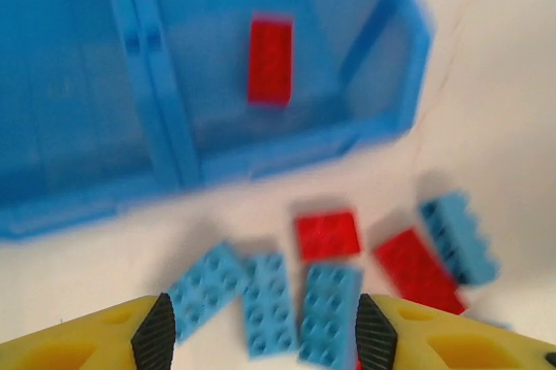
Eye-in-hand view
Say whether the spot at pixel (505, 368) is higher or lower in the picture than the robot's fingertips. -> lower
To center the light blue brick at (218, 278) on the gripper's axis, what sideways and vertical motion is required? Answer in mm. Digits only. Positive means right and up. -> [-27, -100]
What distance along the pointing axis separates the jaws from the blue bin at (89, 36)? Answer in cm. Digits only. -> 26.1
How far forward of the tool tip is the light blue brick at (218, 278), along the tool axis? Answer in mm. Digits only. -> 126
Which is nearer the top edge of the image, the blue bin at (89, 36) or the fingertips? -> the blue bin at (89, 36)
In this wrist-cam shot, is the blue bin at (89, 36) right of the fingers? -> no
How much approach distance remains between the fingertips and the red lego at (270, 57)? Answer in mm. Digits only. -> 239
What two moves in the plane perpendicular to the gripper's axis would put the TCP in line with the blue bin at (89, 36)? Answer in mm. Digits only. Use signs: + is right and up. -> [-137, 25]
